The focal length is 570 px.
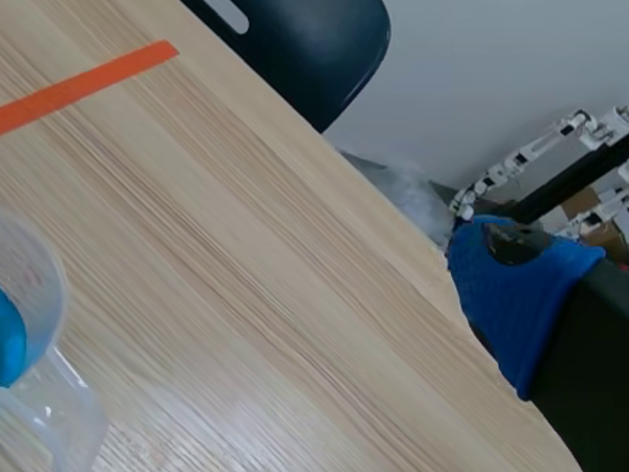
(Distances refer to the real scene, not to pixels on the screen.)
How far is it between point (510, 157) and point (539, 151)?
3.26 inches

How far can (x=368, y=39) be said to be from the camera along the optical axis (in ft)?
2.083

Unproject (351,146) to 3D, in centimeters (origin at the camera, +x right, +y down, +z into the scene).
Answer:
(10.7, -26.4, 168.2)

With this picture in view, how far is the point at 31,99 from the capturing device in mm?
391

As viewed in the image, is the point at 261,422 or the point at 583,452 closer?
the point at 583,452

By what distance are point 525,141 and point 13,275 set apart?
1.705m

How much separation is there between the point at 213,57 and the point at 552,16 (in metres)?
1.131

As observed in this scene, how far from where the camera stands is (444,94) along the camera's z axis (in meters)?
1.547

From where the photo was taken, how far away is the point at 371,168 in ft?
5.786

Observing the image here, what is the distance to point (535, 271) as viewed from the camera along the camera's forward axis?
0.314 ft

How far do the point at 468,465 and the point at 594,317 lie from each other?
1.342ft

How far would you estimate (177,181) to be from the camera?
430mm

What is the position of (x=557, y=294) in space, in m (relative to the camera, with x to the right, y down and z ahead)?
(0.038, 0.009, 0.092)

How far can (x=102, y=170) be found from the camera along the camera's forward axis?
0.395 meters

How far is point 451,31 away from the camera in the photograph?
1.372m

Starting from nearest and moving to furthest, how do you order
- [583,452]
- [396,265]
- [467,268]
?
[583,452] < [467,268] < [396,265]

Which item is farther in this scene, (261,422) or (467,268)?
(261,422)

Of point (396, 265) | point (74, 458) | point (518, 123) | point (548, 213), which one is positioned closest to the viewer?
point (74, 458)

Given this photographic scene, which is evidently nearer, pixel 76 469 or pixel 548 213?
pixel 76 469

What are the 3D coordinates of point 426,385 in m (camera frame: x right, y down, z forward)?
(0.090, 0.121, 0.470)

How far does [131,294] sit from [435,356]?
267 mm

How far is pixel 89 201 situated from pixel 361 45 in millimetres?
383

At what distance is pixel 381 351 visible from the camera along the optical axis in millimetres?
461
